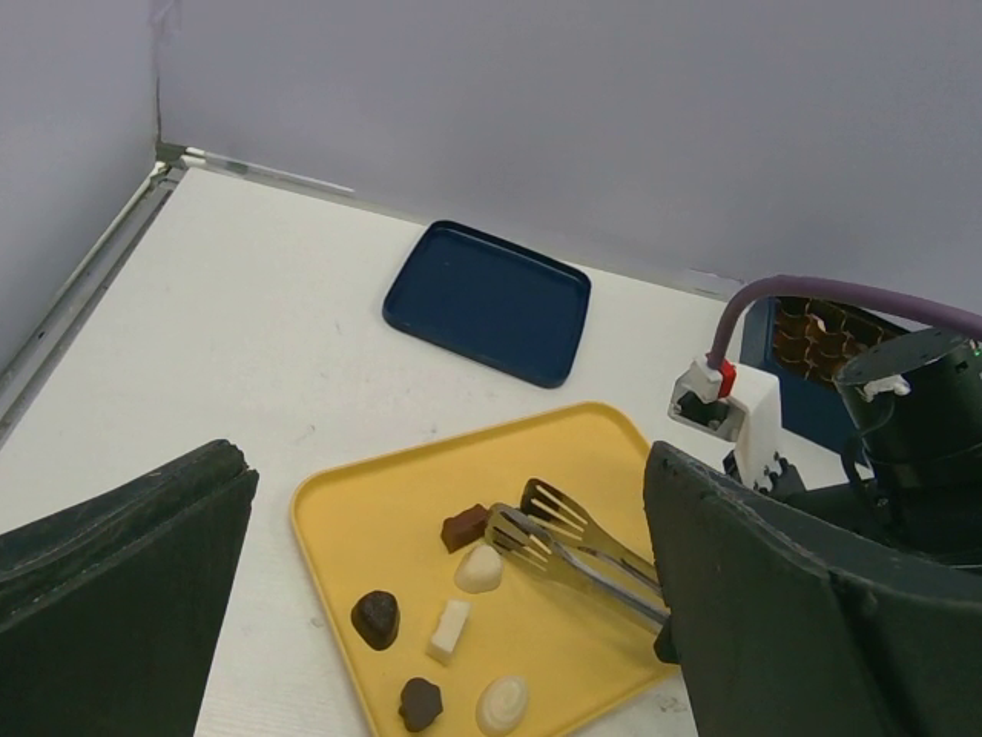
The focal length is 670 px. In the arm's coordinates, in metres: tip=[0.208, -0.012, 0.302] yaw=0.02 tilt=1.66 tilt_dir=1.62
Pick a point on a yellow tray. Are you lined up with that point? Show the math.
Yellow tray: pixel (545, 636)
Where the gripper would land if lowered vertically: below the image
Gap right in the image ≈ 0.141 m
Gap up in the image ≈ 0.095 m
Image right, in the arm's axes = (cos(yaw), sin(yaw)) = (cos(0.02), sin(0.02)) = (1.000, 0.020)
Image up, in the arm's axes = (-sin(yaw), cos(yaw)) = (-0.020, 1.000)
Move = gap right · image right + gap up · image up = 0.141 · (1.000, 0.020) + 0.095 · (-0.020, 1.000) = (0.139, 0.098) m
Target = tip + move = (0.208, -0.012) + (0.139, 0.098) = (0.347, 0.086) m
Distance to move = √(0.139² + 0.098²) = 0.170 m
Lined up (within 0.02 m)? 0.170 ≥ 0.02, so no
